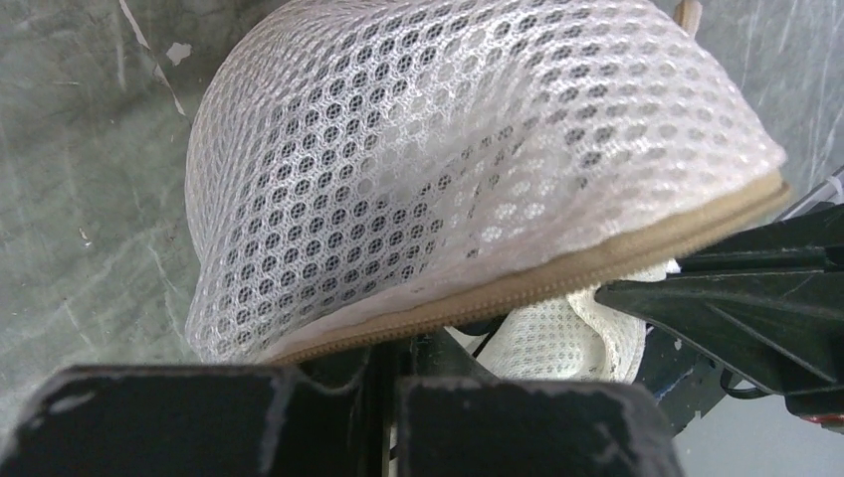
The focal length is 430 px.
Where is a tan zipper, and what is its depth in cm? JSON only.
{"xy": [684, 233], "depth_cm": 6.4}
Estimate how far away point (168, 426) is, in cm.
3.1
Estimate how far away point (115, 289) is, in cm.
15.9
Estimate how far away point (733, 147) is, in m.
0.070
